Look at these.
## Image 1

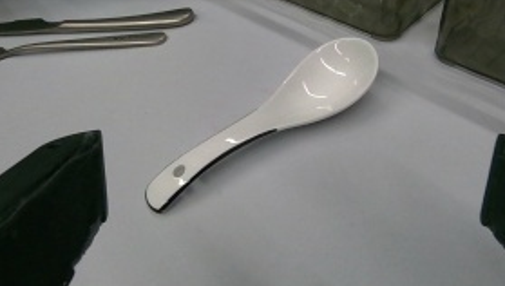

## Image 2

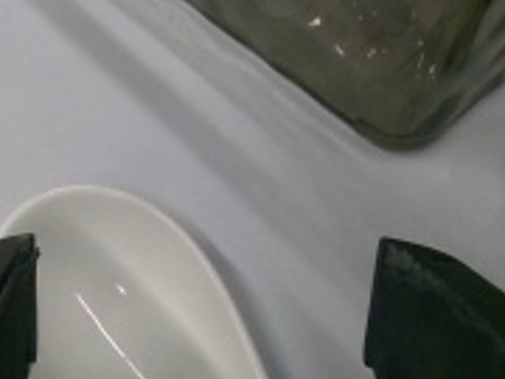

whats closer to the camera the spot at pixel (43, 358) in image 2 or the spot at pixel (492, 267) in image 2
the spot at pixel (43, 358) in image 2
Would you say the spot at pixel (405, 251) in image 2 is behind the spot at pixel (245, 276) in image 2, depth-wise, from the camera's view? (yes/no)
no
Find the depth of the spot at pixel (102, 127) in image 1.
approx. 22.7 centimetres
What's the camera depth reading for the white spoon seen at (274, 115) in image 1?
approx. 20.0 centimetres
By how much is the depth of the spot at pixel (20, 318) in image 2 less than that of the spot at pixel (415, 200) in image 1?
8.5 centimetres
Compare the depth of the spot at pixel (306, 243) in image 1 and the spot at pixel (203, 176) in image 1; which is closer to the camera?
the spot at pixel (306, 243) in image 1
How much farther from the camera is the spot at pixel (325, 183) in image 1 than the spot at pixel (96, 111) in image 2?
2.3 centimetres
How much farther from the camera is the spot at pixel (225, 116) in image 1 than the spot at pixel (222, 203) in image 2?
7.7 centimetres
